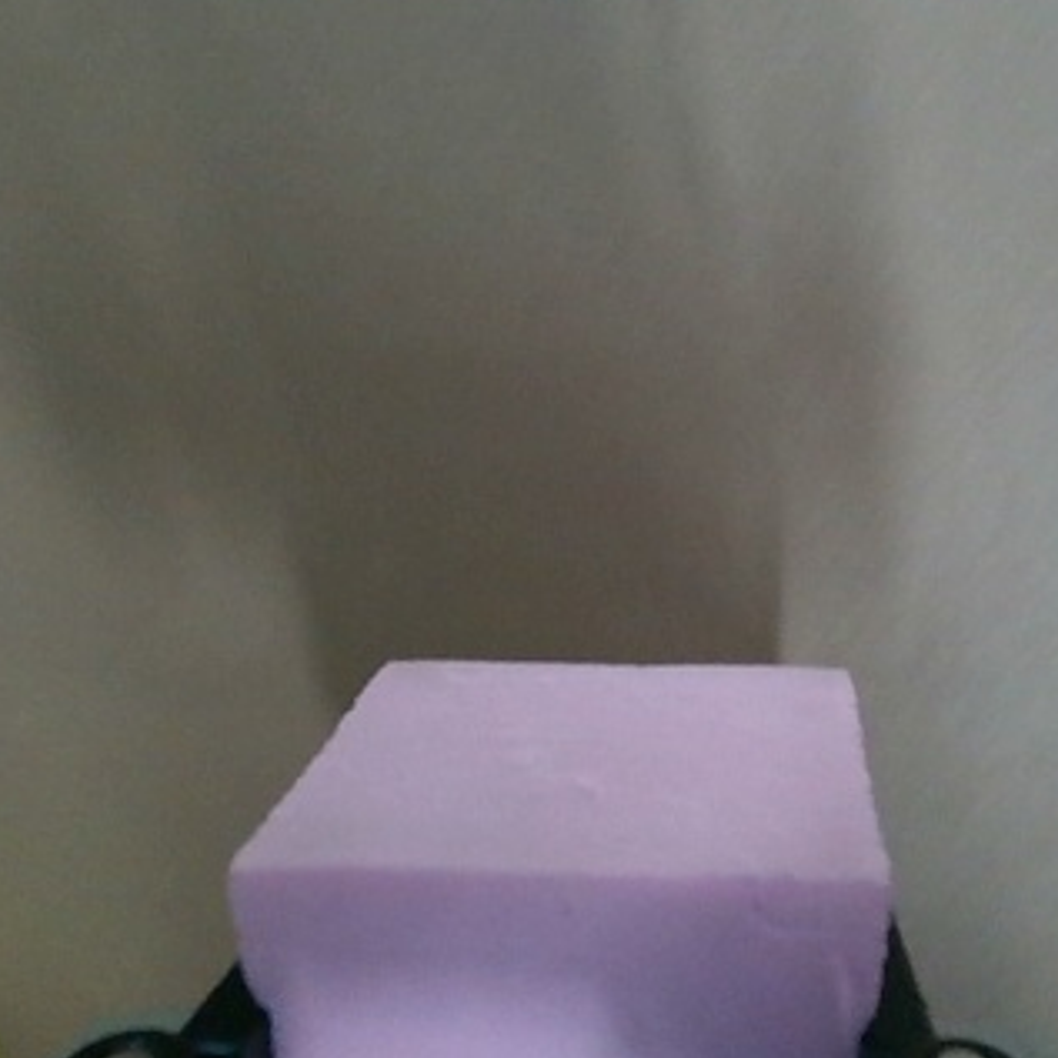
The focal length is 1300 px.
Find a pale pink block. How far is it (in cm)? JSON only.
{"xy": [562, 909], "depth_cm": 11.9}
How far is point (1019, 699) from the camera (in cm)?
20.6
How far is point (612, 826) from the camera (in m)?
0.13
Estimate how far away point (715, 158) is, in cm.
19.1
